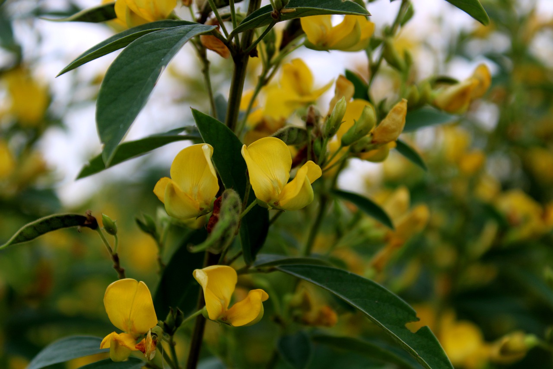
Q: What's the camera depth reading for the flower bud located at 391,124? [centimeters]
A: 22
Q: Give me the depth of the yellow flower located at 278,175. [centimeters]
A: 20
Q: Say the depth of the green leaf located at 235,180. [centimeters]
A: 20
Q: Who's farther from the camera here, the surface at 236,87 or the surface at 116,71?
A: surface at 236,87
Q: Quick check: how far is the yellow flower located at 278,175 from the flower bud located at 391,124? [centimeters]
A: 4
